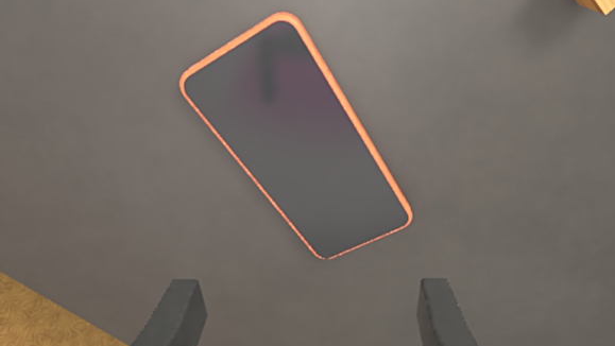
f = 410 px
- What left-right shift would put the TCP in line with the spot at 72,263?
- Left 6.8 in.
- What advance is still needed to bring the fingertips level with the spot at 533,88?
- 4.3 in.
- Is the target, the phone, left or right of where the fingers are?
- Left.
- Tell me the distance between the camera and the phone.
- 8.7 in.
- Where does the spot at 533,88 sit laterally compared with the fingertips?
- Right 4.4 in.
